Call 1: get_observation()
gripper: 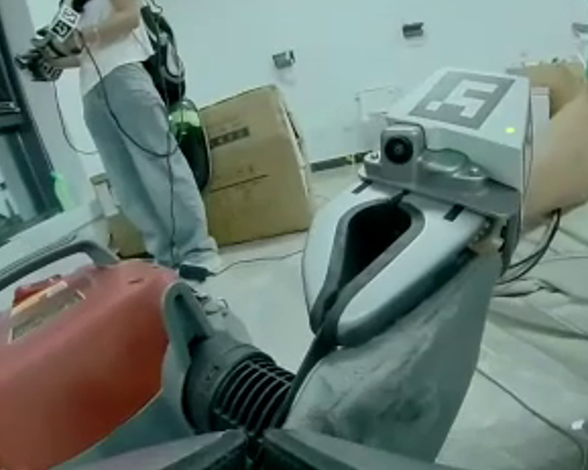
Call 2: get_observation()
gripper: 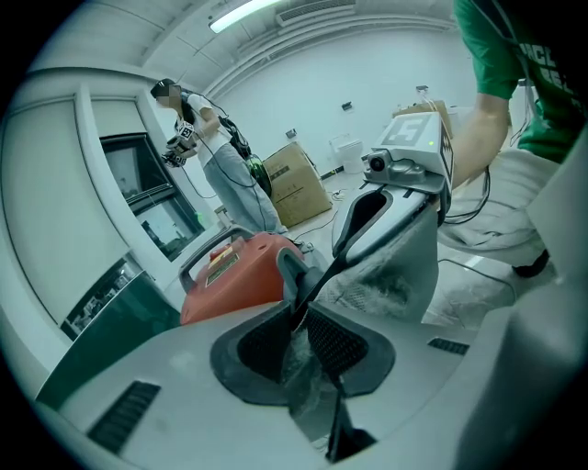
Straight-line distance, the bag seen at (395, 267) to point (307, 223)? about 1.17 metres
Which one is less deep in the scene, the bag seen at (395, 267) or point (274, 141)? the bag seen at (395, 267)
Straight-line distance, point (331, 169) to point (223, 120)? about 2.13 metres
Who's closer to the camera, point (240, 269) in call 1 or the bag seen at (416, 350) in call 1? the bag seen at (416, 350) in call 1
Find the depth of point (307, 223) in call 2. about 1.27 metres
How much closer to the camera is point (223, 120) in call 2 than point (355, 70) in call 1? 1.84 metres
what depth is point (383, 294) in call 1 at about 0.14 metres
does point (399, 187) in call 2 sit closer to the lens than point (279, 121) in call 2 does yes
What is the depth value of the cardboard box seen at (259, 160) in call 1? about 1.35 metres
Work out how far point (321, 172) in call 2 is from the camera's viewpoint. about 2.50 metres
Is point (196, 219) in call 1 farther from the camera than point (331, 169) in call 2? no
